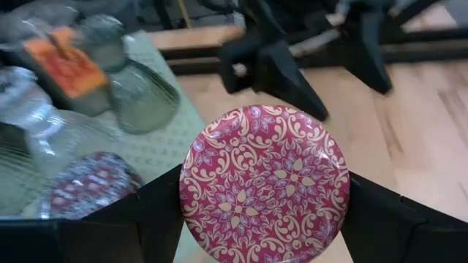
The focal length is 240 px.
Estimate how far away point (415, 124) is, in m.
0.334
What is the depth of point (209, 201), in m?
0.085
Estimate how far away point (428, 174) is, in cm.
29.1
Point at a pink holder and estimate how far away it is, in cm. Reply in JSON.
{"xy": [265, 185], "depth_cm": 8.4}
